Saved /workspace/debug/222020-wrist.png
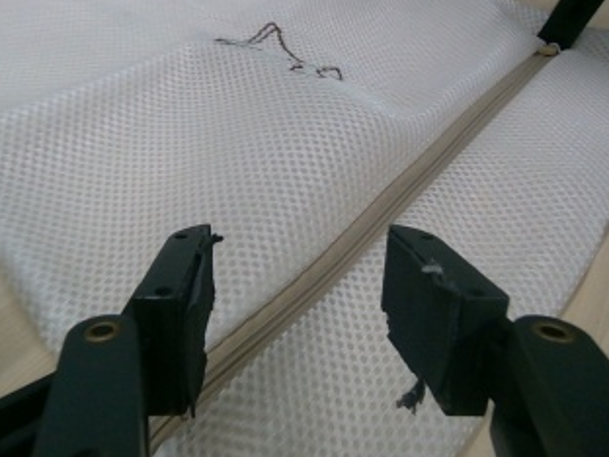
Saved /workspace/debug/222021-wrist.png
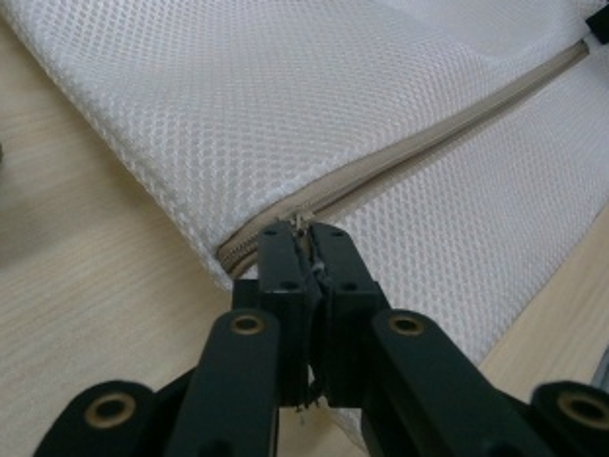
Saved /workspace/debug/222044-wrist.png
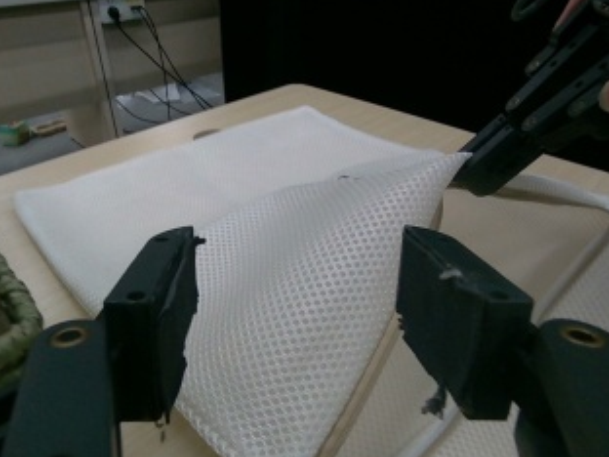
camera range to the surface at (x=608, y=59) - 203mm
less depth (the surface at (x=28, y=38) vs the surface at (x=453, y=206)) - the surface at (x=453, y=206)
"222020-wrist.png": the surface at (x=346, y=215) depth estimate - 186mm
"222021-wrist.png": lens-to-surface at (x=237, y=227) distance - 125mm
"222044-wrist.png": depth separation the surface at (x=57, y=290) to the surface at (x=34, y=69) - 1187mm
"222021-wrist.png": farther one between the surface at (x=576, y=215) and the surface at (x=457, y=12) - the surface at (x=457, y=12)
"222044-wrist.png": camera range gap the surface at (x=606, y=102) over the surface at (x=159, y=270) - 112mm
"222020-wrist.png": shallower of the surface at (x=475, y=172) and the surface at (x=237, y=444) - the surface at (x=237, y=444)
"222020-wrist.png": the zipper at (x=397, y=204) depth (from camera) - 202mm
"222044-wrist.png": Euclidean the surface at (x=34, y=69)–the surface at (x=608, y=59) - 1793mm
